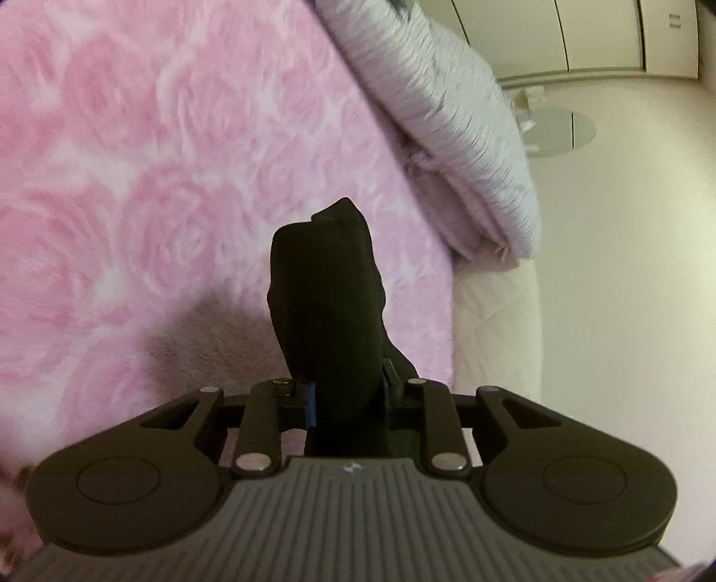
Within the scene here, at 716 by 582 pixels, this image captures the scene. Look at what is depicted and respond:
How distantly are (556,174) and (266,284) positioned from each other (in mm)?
1559

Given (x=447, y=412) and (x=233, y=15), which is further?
(x=233, y=15)

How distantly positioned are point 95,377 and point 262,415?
137 millimetres

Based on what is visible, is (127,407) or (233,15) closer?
(127,407)

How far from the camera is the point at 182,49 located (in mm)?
209

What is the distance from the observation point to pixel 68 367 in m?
0.128

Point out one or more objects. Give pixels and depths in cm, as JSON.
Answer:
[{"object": "pink blanket", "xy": [134, 178], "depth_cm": 18.2}]

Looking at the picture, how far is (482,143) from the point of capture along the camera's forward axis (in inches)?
25.39

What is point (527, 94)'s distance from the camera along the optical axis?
160.1 cm

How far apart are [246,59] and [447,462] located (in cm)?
38.6

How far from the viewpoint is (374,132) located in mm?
597

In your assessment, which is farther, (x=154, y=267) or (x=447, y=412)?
(x=154, y=267)

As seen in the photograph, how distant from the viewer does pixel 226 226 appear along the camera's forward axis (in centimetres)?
26.2

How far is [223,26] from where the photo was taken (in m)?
0.252

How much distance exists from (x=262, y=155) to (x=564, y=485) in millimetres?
340

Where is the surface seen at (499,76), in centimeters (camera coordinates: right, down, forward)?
(89.4, -127.7, 158.4)

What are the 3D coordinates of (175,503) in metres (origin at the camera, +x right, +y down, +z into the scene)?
(-0.032, 0.039, 0.045)

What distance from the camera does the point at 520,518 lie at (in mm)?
42
